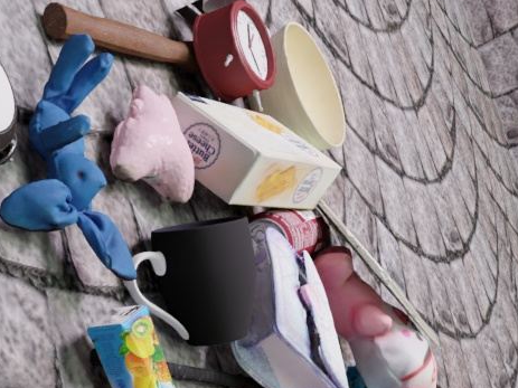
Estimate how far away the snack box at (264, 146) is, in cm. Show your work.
Endpoints: (170, 99), (319, 199)
Physical size ≈ 17.5 cm
Size in the image = √((319 - 170)² + (199 - 99)²) = 179 px
Focal length ≈ 1030 px
Distance = focal length × physical size / size in the image = 1030 × 17.5 / 179 = 100.7 cm
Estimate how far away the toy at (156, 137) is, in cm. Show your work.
Endpoints: (165, 95), (166, 200)
Physical size ≈ 9.0 cm
Size in the image = √((166 - 165)² + (200 - 95)²) = 105 px
Distance = focal length × physical size / size in the image = 1030 × 9.0 / 105 = 88.3 cm
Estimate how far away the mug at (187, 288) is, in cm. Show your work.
Endpoints: (196, 222), (196, 346)
Physical size ≈ 10.4 cm
Size in the image = 346 - 222 = 124 px
Distance = focal length × physical size / size in the image = 1030 × 10.4 / 124 = 86.4 cm
